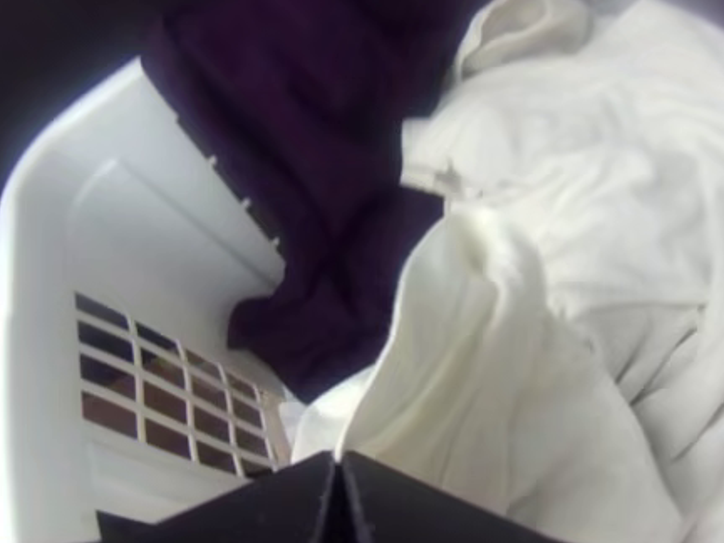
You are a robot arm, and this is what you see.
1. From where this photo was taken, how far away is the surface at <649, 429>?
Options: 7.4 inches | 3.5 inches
7.4 inches
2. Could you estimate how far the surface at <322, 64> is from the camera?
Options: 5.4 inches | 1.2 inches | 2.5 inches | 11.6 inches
11.6 inches
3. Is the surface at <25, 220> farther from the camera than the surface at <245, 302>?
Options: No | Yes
No
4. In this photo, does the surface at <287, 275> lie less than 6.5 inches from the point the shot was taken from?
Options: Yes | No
No
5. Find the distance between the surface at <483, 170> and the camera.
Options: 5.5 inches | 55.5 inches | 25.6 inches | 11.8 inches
11.8 inches
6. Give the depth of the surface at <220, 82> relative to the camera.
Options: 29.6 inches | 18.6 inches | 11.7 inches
11.7 inches
